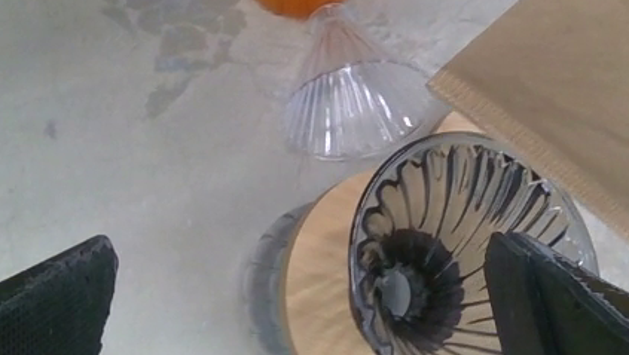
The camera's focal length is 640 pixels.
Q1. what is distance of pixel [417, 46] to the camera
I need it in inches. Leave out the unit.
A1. 18.1

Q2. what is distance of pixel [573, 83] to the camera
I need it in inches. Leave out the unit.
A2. 5.9

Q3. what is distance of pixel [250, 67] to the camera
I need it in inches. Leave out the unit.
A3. 16.0

